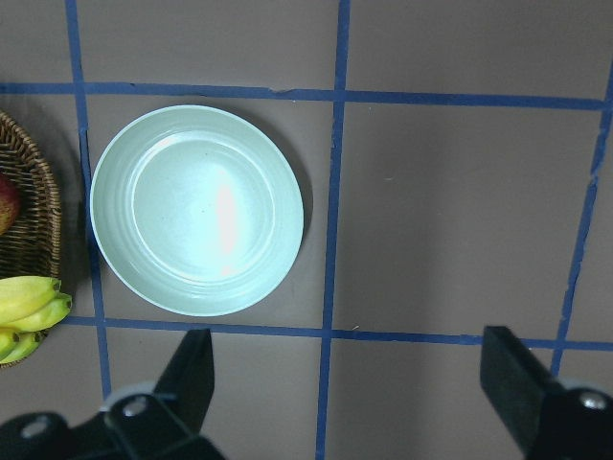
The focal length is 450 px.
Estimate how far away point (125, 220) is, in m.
0.424
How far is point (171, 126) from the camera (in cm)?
39.6
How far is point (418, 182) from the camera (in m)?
0.417
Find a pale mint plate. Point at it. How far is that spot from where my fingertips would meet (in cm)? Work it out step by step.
Where the fingertips would meet: pixel (346, 337), depth ≈ 15.9 cm
Pale mint plate: pixel (196, 201), depth ≈ 42.3 cm
Forward = object depth − fingertip depth = 42.3 − 15.9 = 26.4 cm
Right of the fingertips ≈ -12.3 cm
Down from the fingertips ≈ -6.4 cm
Distance = √(forward² + right² + down²) = √(26.4² + (-12.3)² + (-6.4)²) = 29.8 cm
